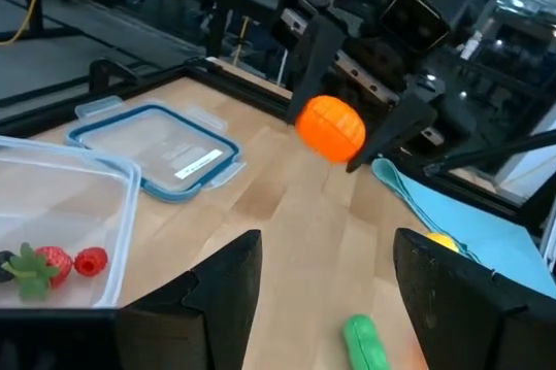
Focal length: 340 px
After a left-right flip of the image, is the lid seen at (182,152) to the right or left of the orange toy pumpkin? right
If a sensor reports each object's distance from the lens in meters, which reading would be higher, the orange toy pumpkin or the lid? the lid
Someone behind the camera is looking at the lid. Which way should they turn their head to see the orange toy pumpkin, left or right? right
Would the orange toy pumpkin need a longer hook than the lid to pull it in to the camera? no
